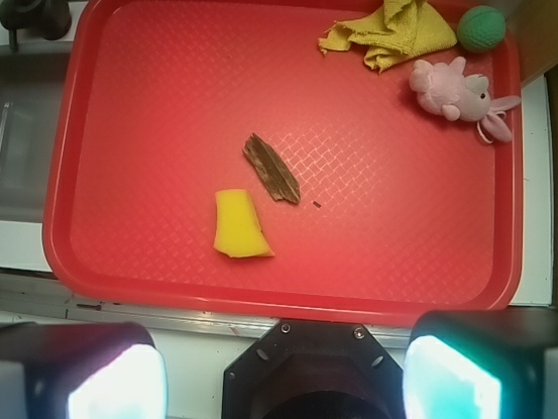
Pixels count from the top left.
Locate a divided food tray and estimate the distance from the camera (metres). I can't see the divided food tray here.
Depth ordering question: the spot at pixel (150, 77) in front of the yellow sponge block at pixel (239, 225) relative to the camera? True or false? False
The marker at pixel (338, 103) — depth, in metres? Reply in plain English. There isn't a marker in this view.
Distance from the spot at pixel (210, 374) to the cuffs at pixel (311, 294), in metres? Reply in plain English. This photo doesn't show any cuffs.
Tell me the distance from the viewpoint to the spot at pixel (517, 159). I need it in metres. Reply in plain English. Looks like 0.277m.
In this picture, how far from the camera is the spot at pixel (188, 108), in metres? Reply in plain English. Its depth is about 0.298m.
